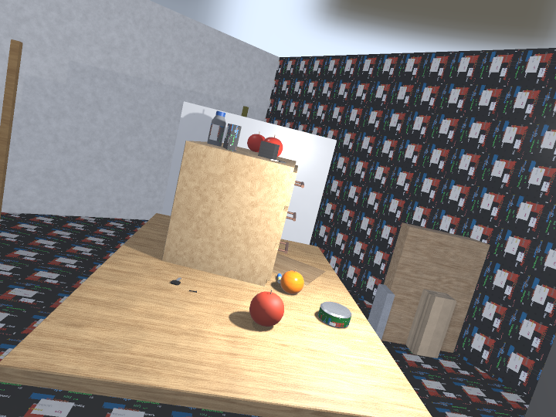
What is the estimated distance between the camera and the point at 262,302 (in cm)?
85.2

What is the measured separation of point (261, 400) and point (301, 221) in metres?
1.316

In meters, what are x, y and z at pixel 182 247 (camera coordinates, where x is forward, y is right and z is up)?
(1.106, -0.281, -0.115)

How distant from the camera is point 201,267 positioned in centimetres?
111.3

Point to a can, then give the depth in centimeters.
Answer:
[334, 314], 95.2 centimeters

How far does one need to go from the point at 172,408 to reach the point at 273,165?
141.6 cm

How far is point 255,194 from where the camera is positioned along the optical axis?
106.7cm

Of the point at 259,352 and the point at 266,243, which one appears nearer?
the point at 259,352

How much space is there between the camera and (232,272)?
1109 mm

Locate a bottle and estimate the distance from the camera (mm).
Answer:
[217, 129], 1190 mm

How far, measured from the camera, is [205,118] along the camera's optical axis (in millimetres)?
1766

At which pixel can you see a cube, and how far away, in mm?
(269, 150), 1192 mm

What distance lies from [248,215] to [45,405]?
4.550 ft

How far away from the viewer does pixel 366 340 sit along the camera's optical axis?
928mm

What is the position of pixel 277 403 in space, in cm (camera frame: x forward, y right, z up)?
(63.3, -0.1, -32.8)

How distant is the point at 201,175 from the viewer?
1068 mm

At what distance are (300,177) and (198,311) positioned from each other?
1110 millimetres

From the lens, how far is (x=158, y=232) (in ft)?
4.510

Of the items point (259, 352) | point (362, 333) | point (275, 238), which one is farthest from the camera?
point (275, 238)
